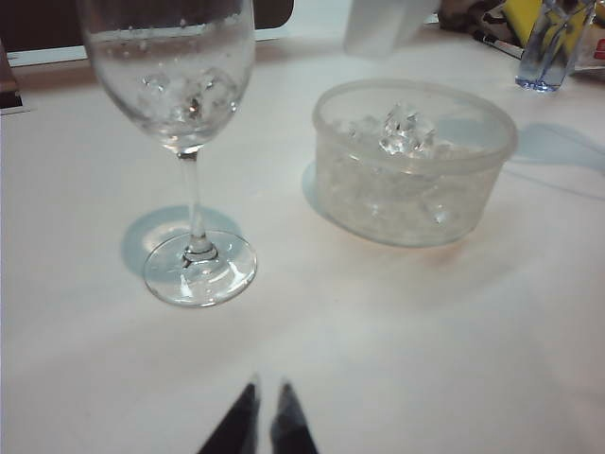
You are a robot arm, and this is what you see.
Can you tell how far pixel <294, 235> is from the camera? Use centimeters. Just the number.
32.3
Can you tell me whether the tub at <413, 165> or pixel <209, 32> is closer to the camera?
pixel <209, 32>
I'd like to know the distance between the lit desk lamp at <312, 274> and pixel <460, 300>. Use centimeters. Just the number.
Can't see any lit desk lamp
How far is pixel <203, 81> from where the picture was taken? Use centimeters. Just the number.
19.6
